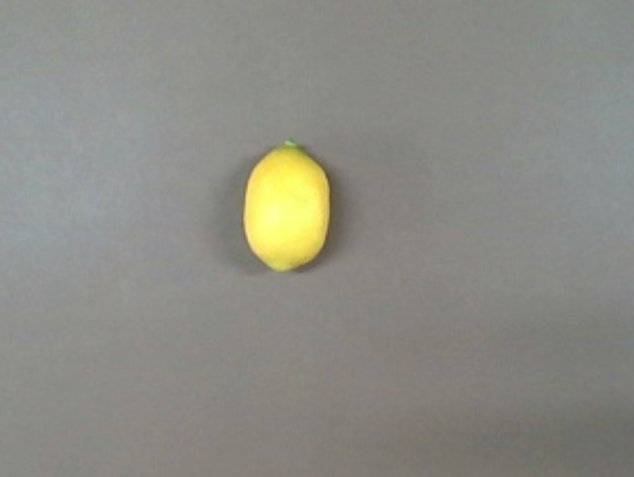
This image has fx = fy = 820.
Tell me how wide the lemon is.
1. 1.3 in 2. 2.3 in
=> 2
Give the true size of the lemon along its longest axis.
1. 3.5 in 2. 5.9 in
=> 1
